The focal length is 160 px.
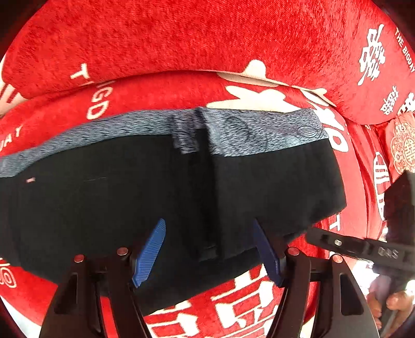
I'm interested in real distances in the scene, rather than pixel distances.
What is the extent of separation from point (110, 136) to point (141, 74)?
11.6 centimetres

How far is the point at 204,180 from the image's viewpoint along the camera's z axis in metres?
0.14

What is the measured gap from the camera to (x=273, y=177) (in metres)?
0.16

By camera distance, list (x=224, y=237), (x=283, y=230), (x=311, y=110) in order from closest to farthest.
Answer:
(x=224, y=237) → (x=283, y=230) → (x=311, y=110)

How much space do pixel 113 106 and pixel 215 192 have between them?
0.18m

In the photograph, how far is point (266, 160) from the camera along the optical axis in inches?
6.26

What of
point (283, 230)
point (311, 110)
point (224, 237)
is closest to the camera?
point (224, 237)

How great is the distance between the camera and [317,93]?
29.1cm

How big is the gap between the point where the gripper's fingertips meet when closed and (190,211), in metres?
0.02

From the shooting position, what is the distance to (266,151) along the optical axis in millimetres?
159

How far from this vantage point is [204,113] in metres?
0.15

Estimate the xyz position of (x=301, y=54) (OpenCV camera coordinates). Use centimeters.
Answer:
(14.6, -19.2, 16.7)

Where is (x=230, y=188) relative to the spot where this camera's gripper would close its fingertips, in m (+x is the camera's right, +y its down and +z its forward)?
(0.020, -0.024, 0.013)

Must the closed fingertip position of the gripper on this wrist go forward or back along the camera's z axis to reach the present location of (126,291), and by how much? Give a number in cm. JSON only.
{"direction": "back", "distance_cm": 8.2}

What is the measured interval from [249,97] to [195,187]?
0.597 ft

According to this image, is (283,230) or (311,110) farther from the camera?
(311,110)

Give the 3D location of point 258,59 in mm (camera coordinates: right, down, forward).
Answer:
(74, -174, 184)

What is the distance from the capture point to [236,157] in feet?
0.49

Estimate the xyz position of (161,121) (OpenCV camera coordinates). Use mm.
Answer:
(-50, -57, 155)

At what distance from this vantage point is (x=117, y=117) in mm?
140

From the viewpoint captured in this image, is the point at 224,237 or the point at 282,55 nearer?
the point at 224,237

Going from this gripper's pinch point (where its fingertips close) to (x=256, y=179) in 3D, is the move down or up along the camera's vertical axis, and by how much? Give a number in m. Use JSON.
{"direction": "up", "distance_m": 0.033}

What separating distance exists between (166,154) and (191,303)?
17.0 centimetres

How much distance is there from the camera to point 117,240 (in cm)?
13.0

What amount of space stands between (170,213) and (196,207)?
0.03m

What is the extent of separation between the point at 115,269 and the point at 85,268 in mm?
22

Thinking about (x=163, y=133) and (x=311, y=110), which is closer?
(x=163, y=133)
